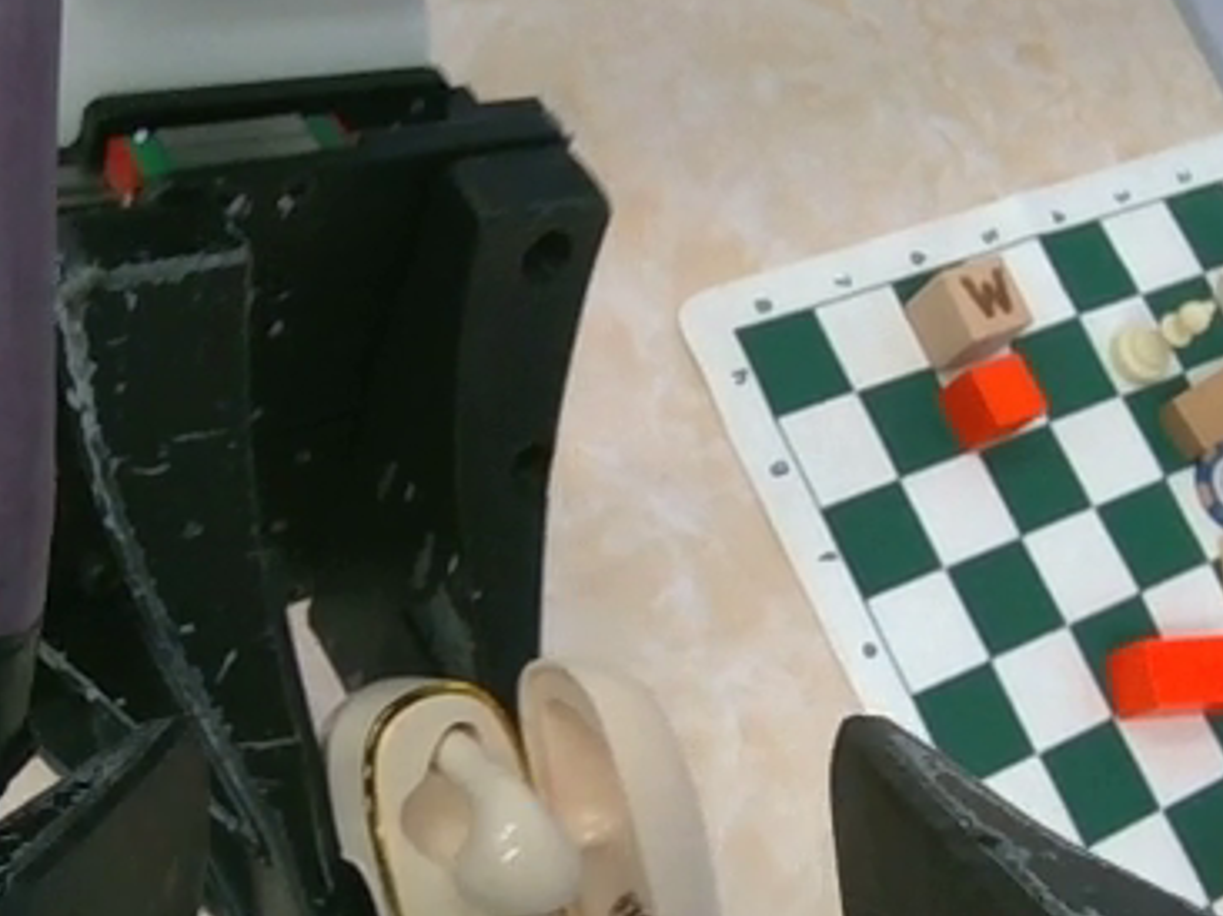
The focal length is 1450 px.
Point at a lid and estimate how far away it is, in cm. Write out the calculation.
Position in the image: (613, 777)
Endpoints: (581, 859), (704, 827)
Span in pixels = sqrt((704 - 581)^2 + (859 - 827)^2) = 127 px
True span ≈ 1.6 cm
Distance from the camera = focal length * true span / span in pixels = 1450 * 1.6 / 127 = 18.3 cm
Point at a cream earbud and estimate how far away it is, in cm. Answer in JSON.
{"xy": [512, 867], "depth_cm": 17.7}
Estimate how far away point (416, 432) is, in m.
0.201
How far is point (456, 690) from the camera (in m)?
0.188
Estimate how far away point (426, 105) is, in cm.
18.9
